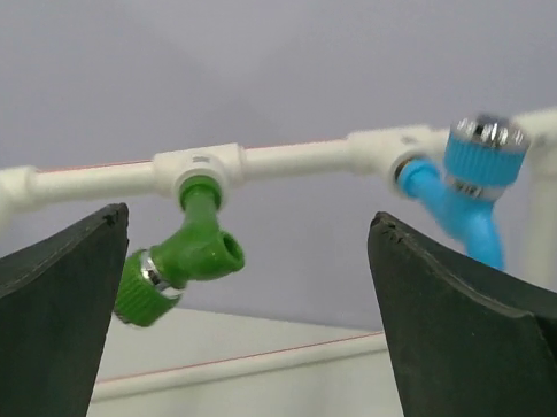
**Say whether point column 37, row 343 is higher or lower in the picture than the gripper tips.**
Lower

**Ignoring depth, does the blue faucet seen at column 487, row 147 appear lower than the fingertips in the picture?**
No

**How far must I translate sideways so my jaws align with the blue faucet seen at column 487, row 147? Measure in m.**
Right by 0.114 m

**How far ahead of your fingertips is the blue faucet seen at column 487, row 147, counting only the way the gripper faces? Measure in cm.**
About 6.1 cm

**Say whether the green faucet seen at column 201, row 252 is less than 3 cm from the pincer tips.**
No

